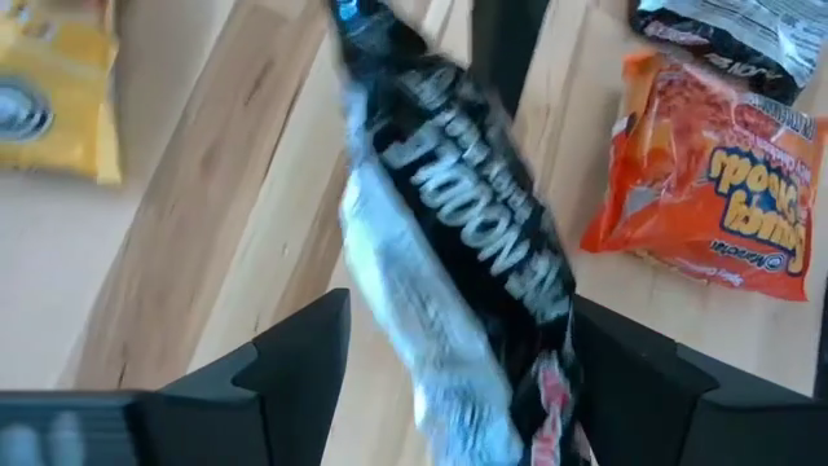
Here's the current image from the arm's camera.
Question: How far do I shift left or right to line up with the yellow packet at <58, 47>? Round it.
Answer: Left by 15 centimeters

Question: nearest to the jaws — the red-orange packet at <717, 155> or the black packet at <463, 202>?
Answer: The black packet

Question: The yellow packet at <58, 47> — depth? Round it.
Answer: About 16 centimeters

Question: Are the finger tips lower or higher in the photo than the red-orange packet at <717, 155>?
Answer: Lower

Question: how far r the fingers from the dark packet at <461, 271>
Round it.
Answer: About 3 centimeters

